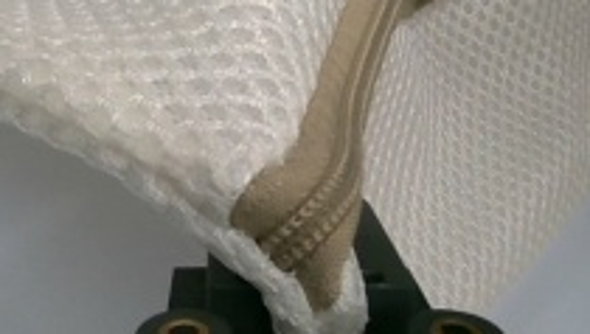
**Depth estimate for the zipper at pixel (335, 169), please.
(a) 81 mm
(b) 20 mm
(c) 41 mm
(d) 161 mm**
a

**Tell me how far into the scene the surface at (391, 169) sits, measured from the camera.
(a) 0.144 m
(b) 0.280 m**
a

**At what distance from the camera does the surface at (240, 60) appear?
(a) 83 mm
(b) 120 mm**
a

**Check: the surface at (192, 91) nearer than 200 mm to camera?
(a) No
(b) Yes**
b

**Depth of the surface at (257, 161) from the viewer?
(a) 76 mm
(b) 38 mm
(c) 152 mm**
a

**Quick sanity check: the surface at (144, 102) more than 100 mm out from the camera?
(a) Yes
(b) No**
b

